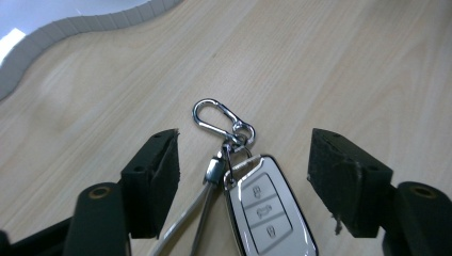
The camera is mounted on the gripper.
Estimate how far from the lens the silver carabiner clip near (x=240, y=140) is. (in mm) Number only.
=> 153
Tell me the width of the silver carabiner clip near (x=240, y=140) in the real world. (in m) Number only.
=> 0.02
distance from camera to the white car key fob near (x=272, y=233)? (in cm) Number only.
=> 12
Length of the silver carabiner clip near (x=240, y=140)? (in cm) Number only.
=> 5
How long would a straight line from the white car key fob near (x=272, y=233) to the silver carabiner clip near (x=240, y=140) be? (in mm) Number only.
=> 59
